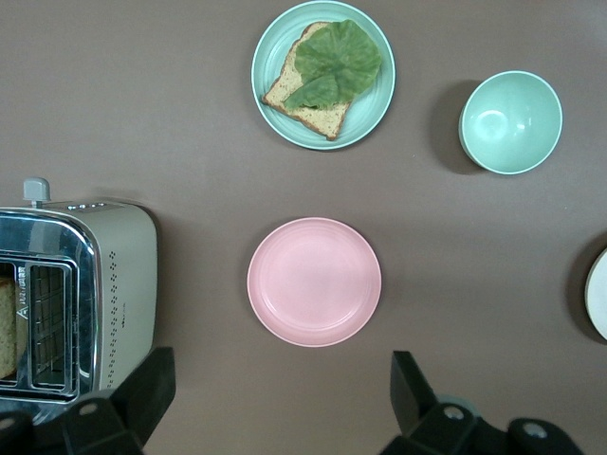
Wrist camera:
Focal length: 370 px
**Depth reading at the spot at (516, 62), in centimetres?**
52.7

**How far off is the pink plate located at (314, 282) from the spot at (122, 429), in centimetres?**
47.6

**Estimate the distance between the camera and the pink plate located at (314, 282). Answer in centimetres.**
56.8

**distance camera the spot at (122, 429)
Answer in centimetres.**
9.7

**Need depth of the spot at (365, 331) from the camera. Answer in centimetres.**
57.9

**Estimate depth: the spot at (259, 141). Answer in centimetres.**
54.0

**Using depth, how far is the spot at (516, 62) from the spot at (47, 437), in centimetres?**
64.3

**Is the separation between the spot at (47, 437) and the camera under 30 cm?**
yep

